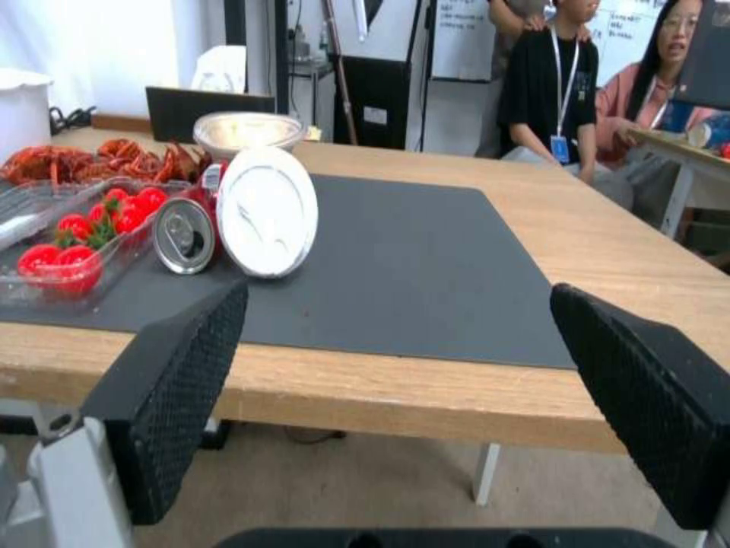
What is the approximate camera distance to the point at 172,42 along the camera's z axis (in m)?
0.76

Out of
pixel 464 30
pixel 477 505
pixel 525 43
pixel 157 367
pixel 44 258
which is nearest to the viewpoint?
pixel 157 367

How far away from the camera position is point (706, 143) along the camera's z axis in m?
1.11

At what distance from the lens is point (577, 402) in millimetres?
244

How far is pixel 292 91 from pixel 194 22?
3.048ft

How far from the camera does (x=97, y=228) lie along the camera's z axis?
13.81 inches

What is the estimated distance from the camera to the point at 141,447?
0.07m

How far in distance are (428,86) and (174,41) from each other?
2.06 m

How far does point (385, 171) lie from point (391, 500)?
73.5 centimetres

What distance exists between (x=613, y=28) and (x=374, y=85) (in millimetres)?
1542

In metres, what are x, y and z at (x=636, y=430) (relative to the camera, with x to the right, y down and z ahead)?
(0.063, 0.026, 0.085)

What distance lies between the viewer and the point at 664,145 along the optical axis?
1.20m

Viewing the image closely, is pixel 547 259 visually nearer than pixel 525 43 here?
Yes

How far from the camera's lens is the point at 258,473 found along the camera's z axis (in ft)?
3.58

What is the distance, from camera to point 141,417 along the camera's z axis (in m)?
0.07

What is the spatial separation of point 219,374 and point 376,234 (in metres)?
0.35

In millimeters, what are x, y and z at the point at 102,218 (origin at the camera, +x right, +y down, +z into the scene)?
(-256, -44, 355)

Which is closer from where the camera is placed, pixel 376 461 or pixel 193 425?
pixel 193 425

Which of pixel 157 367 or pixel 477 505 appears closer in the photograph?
pixel 157 367

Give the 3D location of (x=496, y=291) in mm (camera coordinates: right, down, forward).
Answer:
(124, 9, 352)

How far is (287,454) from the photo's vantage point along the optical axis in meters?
1.15

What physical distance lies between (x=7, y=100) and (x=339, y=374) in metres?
0.52

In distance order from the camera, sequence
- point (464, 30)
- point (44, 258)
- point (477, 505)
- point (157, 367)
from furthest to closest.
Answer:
point (464, 30) > point (477, 505) > point (44, 258) > point (157, 367)
